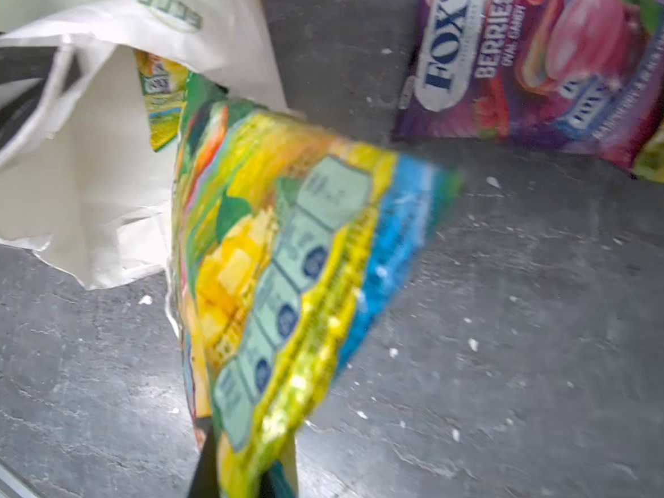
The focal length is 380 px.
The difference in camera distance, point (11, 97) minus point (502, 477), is -14.8 centimetres.
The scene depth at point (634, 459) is 28.2 centimetres.
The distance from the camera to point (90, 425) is 31.1 centimetres.
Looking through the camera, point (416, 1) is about 31.5 centimetres away.
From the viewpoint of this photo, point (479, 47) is 28.6 centimetres away.
